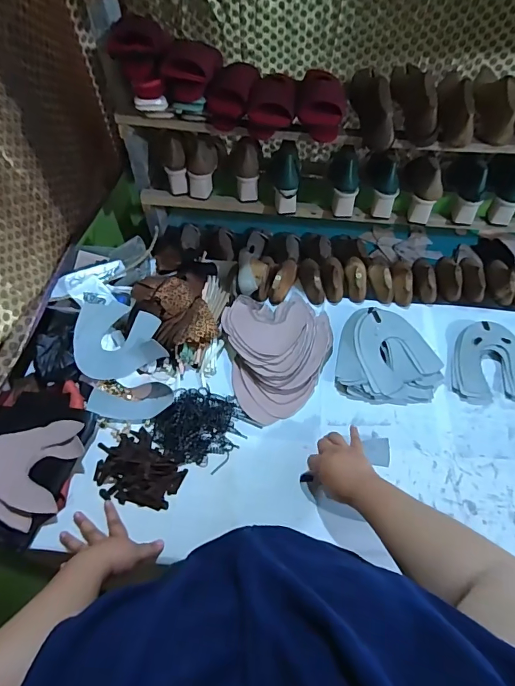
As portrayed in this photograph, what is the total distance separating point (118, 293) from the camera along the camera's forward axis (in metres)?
0.943

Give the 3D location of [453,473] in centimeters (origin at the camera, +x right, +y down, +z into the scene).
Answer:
(35.1, 23.5, 74.4)

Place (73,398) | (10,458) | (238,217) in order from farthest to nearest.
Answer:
(238,217), (73,398), (10,458)

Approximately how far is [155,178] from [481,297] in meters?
0.867

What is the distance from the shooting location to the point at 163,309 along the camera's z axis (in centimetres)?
91.0

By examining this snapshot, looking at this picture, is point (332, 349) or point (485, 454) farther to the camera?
point (332, 349)

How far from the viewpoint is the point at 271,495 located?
0.733 metres

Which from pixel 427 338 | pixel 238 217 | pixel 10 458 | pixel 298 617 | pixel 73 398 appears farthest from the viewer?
pixel 238 217

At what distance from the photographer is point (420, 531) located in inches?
18.81

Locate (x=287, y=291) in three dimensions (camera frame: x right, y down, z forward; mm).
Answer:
(71, -125, 995)

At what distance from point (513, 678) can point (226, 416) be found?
2.044 ft

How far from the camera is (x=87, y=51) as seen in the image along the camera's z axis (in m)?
1.043

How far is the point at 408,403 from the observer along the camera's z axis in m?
0.821

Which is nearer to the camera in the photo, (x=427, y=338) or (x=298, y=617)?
(x=298, y=617)

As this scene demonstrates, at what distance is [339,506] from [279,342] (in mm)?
331

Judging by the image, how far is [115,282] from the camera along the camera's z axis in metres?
0.955

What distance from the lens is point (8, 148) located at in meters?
0.770

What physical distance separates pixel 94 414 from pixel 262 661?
2.150ft

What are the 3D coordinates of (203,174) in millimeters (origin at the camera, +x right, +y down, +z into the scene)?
(-128, -398, 984)

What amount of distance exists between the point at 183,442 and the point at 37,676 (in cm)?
52.4

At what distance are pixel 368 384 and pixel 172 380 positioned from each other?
0.396m

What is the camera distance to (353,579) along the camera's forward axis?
318 millimetres

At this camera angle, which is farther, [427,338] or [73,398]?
[427,338]
